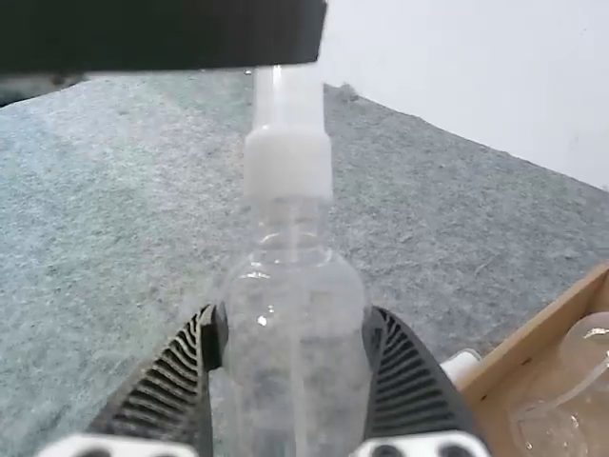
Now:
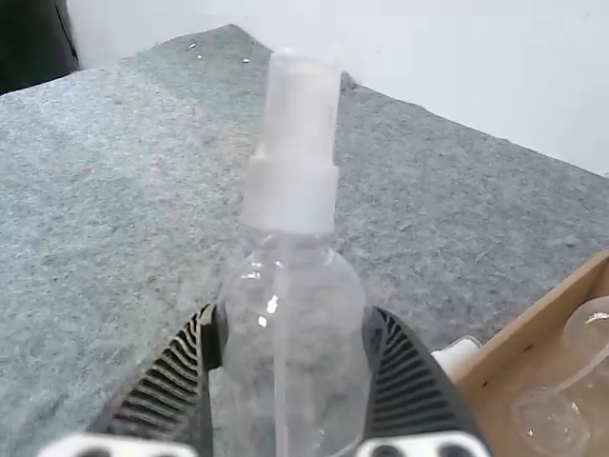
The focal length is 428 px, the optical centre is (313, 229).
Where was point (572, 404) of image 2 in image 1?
[571, 418]
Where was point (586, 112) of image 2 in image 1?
[585, 126]
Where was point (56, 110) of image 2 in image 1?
[62, 121]
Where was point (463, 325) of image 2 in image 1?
[463, 338]
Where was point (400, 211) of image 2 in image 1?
[400, 223]
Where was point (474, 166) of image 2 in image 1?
[474, 178]
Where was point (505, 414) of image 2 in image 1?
[504, 428]
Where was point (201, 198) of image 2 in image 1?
[203, 209]
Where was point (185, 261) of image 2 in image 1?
[187, 271]
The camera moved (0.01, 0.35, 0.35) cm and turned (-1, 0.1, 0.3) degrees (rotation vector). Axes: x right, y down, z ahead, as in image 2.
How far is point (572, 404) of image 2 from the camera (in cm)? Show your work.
In image 1: (571, 418)
Lens distortion: small
Corrected for the turn = (571, 418) rotated by (1, -0.1, -0.3) degrees = (569, 408)
Shift in y = 408 - 404 = 4 px, too small to triangulate
Depth by eye ≈ 24.7 cm
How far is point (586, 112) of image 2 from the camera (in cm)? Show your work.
In image 1: (585, 126)
Lens distortion: small
Corrected for the turn = (585, 126) rotated by (1, -0.1, -0.3) degrees = (585, 117)
Shift in y = 117 - 112 = 5 px, too small to triangulate
Depth by eye ≈ 39.9 cm
